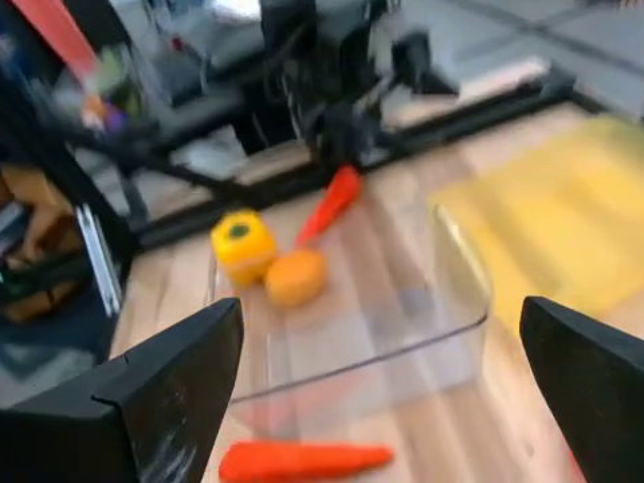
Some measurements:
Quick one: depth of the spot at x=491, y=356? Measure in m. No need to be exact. 0.39 m
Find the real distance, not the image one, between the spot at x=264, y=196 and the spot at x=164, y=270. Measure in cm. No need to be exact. 18 cm
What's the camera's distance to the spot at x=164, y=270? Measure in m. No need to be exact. 0.65 m
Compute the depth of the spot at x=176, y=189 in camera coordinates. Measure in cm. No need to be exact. 76 cm
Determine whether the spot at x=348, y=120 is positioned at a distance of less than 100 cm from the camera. yes
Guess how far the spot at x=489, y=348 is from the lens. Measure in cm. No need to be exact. 40 cm
